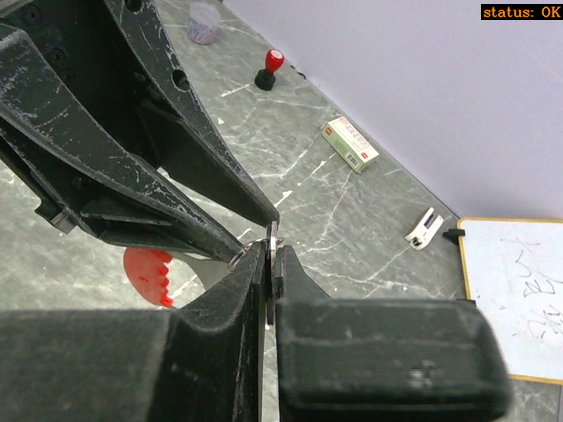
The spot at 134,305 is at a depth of 41.4 centimetres.
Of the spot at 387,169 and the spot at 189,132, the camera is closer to the spot at 189,132.
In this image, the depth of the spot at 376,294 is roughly 56.5 centimetres.
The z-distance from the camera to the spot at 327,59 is 75.8 centimetres.
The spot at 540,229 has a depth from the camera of 66.2 centimetres.
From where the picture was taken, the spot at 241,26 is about 79.2 centimetres away.
